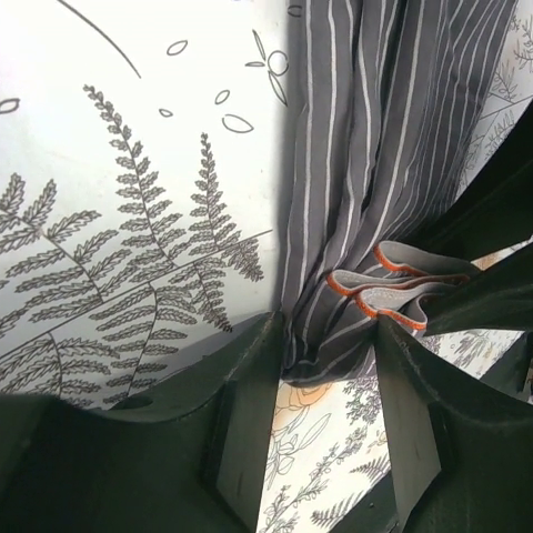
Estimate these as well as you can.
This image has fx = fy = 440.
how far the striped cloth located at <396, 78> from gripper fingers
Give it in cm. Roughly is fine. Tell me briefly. 8 centimetres away.
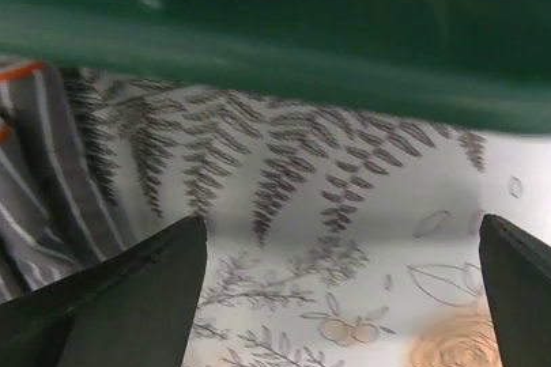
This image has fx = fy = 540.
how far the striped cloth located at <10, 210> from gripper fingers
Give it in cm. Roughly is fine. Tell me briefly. 8 centimetres away.
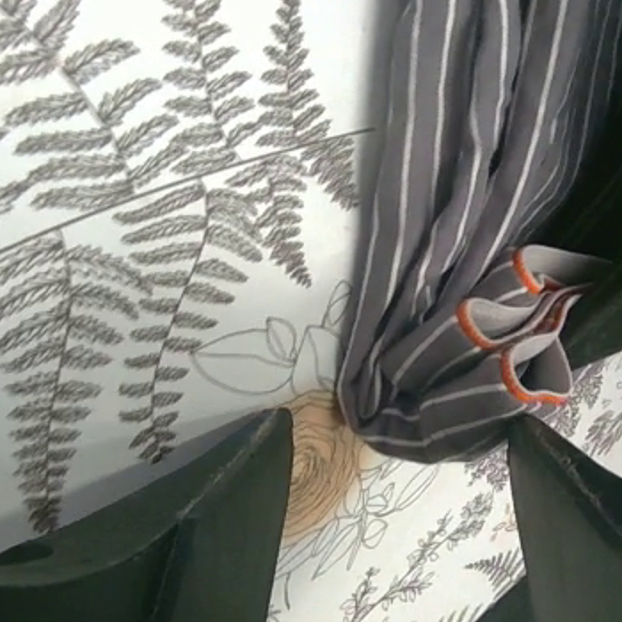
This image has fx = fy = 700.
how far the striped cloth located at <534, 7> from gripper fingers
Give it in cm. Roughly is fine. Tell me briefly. 9 centimetres away.
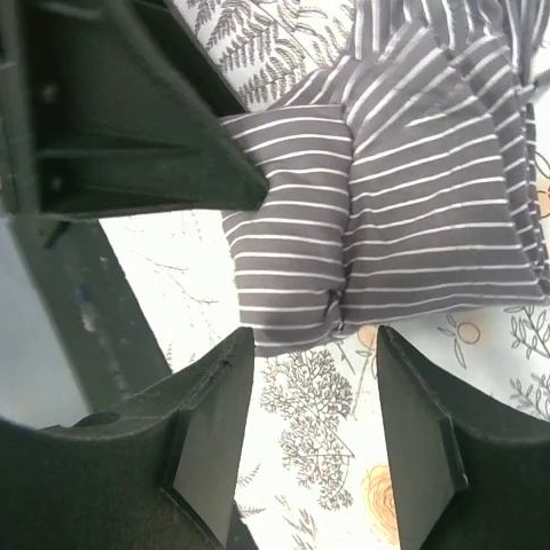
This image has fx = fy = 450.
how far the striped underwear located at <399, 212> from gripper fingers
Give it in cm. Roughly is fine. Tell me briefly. 5 centimetres away.
